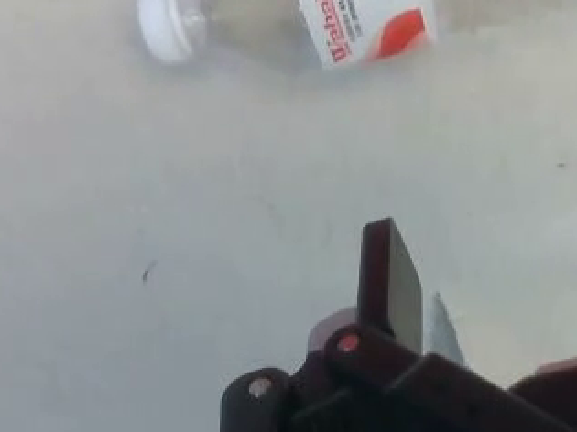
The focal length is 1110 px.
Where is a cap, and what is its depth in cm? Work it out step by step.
Pixel: (169, 41)
Opposite edges: (141, 33), (186, 18)
Apparent span = √((186 − 141)² + (33 − 18)²) = 47 px
True span ≈ 2.1 cm
Distance from the camera = focal length × true span / apparent span = 1110 × 2.1 / 47 = 49.6 cm
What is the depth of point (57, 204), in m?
0.569
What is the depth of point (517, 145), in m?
0.558
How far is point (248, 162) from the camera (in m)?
0.559
